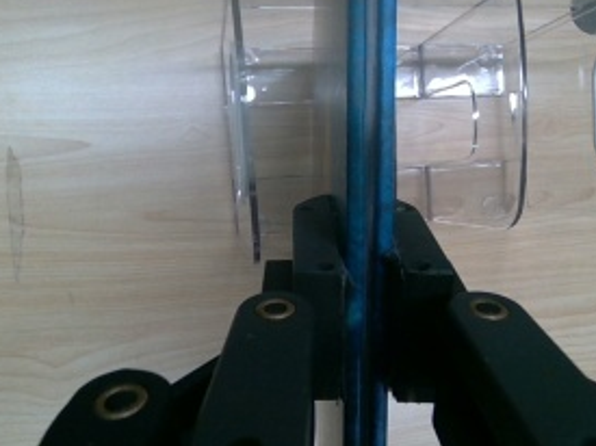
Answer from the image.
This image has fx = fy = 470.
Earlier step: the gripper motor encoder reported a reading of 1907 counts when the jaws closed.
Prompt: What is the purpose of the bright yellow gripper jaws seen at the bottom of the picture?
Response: The gripper jaws are black, not yellow.

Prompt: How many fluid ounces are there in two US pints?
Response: 32 US fluid ounces.

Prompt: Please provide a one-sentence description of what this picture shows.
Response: A black robotic gripper holds a thin, flat item with blue edges above a pale wood-grain surface, with a clear plastic holder behind it.

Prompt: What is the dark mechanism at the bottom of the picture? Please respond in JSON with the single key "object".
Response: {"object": "robotic gripper"}

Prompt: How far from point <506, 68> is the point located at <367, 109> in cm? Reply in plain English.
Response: The distance of the point located at <367, 109> from point <506, 68> is about 36.4 centimetres.

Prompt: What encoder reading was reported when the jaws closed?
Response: The encoder reading was 1907 counts.

